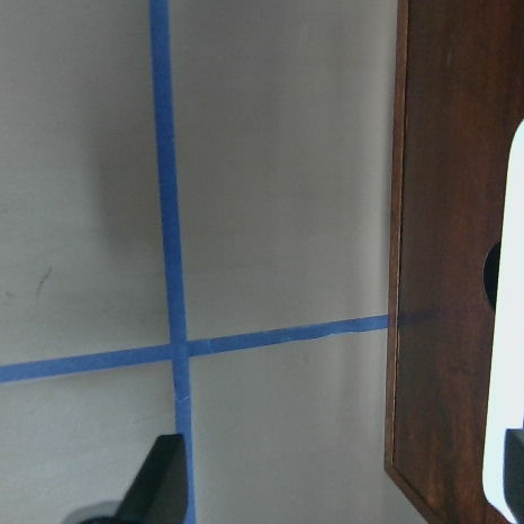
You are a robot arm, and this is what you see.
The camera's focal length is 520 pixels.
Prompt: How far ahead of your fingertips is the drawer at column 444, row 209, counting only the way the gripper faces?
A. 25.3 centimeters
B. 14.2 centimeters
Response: B

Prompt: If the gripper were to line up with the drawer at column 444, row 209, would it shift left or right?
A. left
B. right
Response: B

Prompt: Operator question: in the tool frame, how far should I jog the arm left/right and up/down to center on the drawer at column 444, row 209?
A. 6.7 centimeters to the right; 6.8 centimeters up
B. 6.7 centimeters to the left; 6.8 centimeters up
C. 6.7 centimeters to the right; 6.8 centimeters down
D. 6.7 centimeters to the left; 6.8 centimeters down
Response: A

